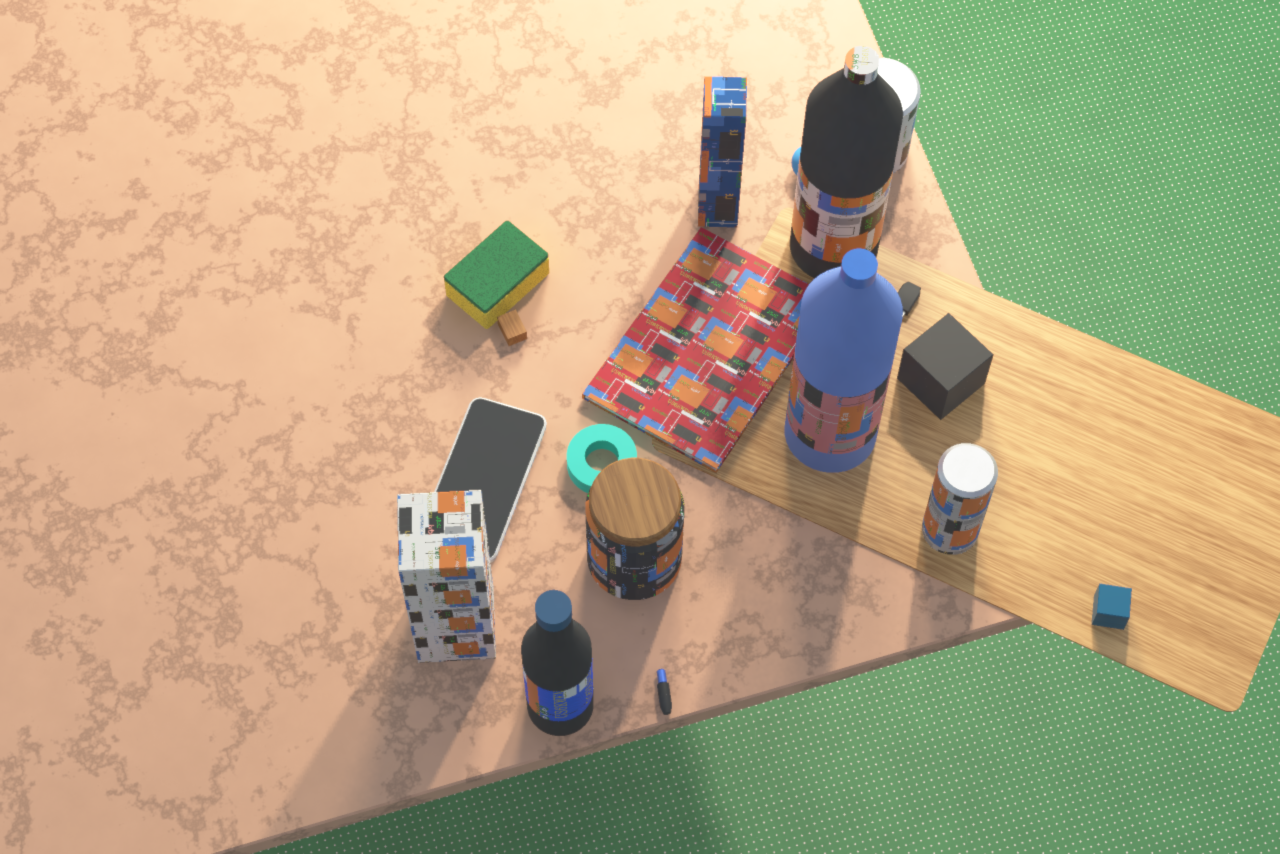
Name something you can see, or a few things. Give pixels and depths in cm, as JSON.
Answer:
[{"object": "box", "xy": [446, 575], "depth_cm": 195.7}, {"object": "book", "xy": [703, 350], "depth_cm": 226.2}]

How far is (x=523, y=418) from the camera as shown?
2234mm

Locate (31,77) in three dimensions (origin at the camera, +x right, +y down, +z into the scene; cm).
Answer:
(-62.4, -35.8, 241.5)

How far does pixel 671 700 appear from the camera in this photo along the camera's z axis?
2.11 metres

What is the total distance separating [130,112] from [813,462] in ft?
2.59

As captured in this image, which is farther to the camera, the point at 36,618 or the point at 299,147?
the point at 299,147

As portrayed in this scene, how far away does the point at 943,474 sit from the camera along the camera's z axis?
2.07m

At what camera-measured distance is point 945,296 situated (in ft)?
7.56

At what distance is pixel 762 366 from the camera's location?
2.25 m

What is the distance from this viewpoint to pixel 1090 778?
9.926 feet

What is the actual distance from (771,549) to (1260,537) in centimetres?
45.5

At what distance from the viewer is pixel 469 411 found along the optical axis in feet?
7.34

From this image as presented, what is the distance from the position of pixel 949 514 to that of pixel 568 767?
1.06 m

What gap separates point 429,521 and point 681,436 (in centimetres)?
34.3

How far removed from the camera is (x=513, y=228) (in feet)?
7.53

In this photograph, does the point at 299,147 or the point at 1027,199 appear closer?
the point at 299,147

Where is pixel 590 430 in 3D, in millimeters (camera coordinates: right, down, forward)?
(-47, 3, 2217)

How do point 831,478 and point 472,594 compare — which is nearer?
point 472,594
